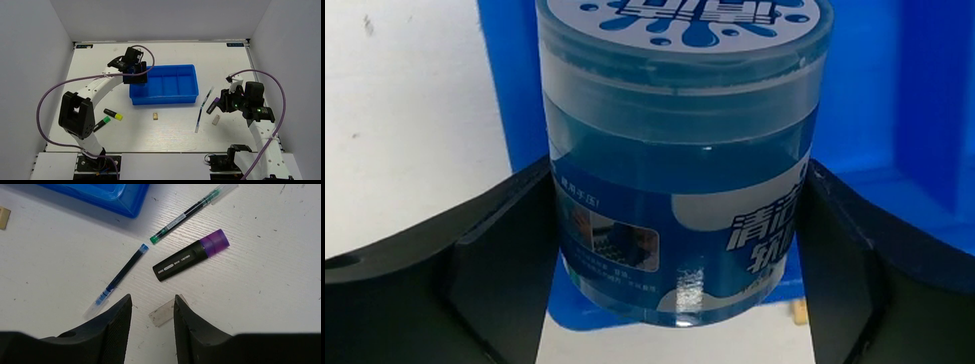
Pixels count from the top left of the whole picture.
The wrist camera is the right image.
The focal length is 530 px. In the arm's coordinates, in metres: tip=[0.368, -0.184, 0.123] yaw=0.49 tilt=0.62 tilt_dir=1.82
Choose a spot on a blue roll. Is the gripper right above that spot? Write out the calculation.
Blue roll: at (683, 119)
Spot straight below the gripper: (680, 168)
Error right in the picture ≈ -0.005 m
Error up in the picture ≈ 0.030 m
Picture right, in the arm's axes = (cos(yaw), sin(yaw)) = (cos(0.49), sin(0.49)) = (0.882, 0.471)
Picture up, in the arm's axes = (-sin(yaw), cos(yaw)) = (-0.471, 0.882)
Move = error right * picture right + error up * picture up = -0.005 * (0.882, 0.471) + 0.030 * (-0.471, 0.882) = (-0.019, 0.024) m
Target = tip + move = (0.368, -0.184) + (-0.019, 0.024) = (0.349, -0.160) m
Length of the move = sqrt((-0.019)^2 + 0.024^2) = 0.031 m
Lined up (within 0.02 m)? 0.031 >= 0.02, so no
